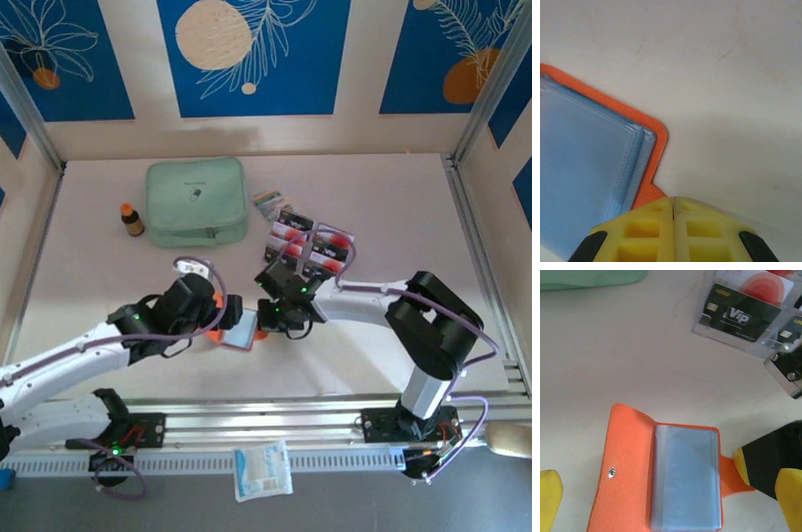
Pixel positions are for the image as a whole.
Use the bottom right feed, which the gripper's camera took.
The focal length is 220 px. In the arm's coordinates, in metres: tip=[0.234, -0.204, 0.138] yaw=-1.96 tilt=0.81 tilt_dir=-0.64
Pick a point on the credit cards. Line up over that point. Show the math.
Credit cards: pixel (742, 315)
Where the gripper would land: (636, 477)
Offset right in the picture: about 0.117 m
Offset up in the picture: about 0.182 m
Picture right, in the arm's axes = (cos(yaw), sin(yaw)) = (cos(-1.96), sin(-1.96)) = (-0.379, -0.925)
Picture up, in the arm's axes = (-sin(yaw), cos(yaw)) = (0.925, -0.379)
Move = offset right * picture right + offset up * picture up = 0.117 * (-0.379, -0.925) + 0.182 * (0.925, -0.379) = (0.124, -0.177) m
Goal = tip + move = (0.234, -0.204) + (0.124, -0.177) = (0.358, -0.381) m
Length of the move = sqrt(0.124^2 + (-0.177)^2) = 0.216 m
Lined up already (within 0.02 m)? 0.216 >= 0.02, so no
